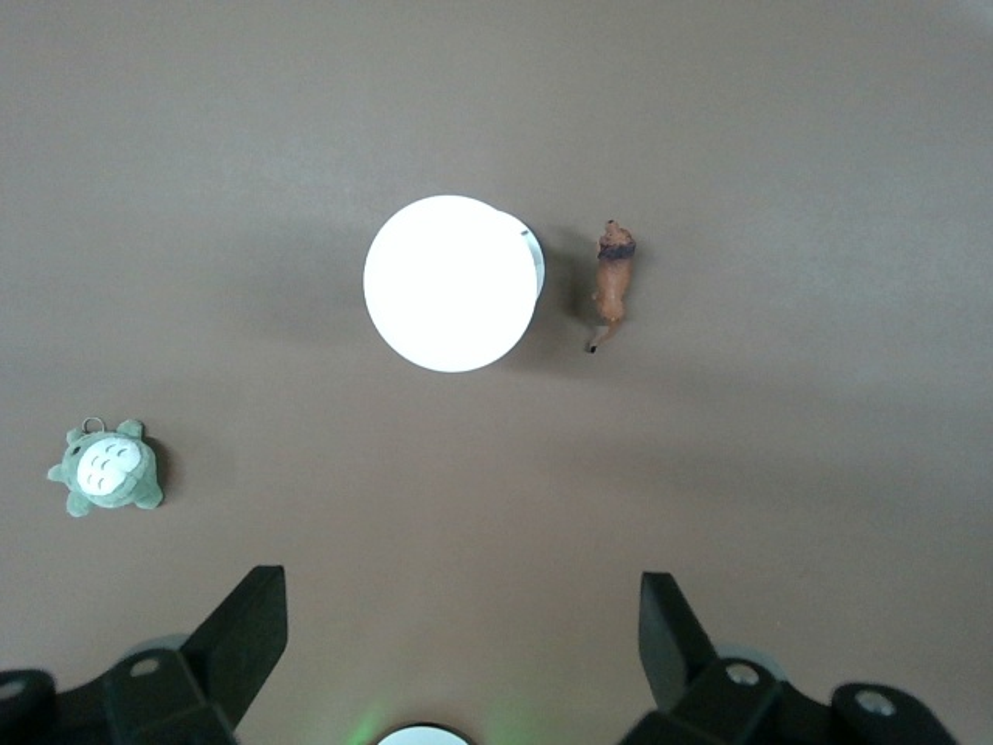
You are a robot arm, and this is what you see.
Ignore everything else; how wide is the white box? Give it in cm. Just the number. 11.5
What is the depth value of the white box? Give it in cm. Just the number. 39.6
